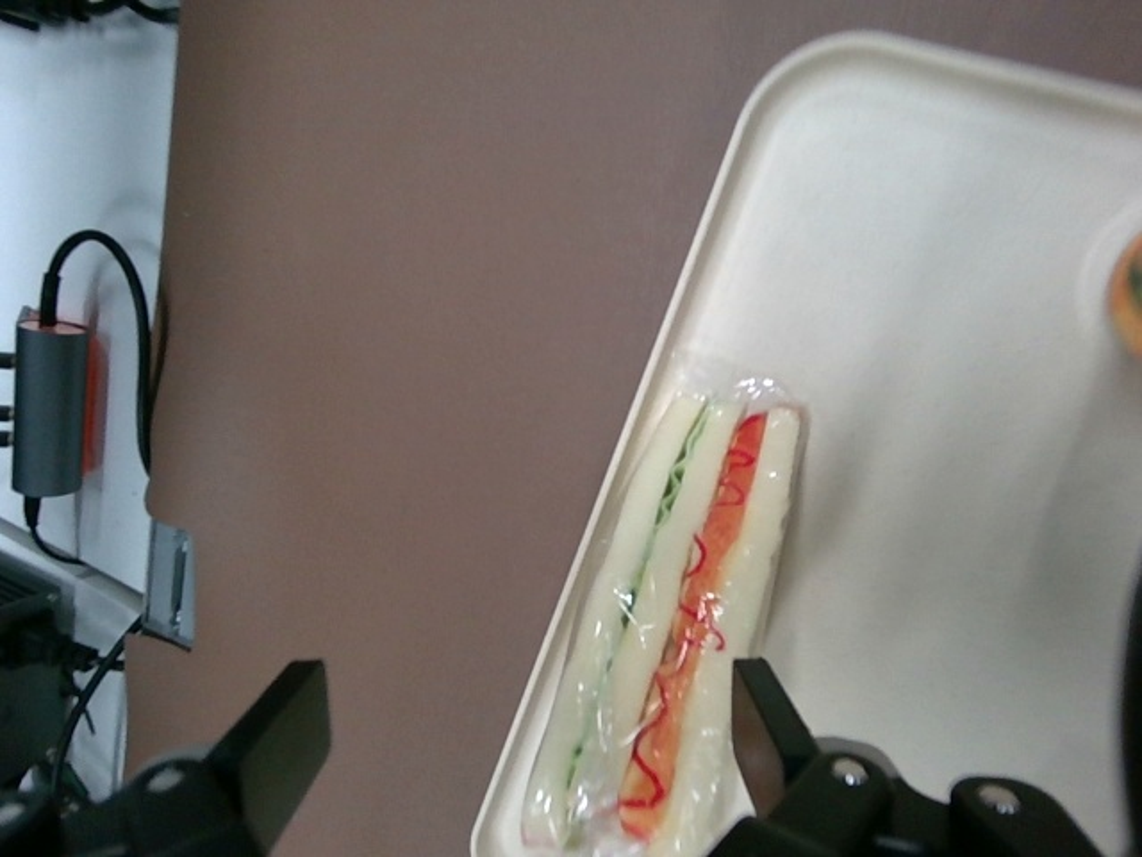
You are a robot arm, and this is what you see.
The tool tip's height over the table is 4.6 in.
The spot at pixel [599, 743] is 1.8 in above the table.
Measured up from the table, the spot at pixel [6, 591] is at 0.8 in.
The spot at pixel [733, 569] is 0.7 in above the table.
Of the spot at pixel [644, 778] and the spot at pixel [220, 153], the spot at pixel [220, 153] is lower.
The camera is 9.7 in above the table.
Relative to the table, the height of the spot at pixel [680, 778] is 1.8 in.
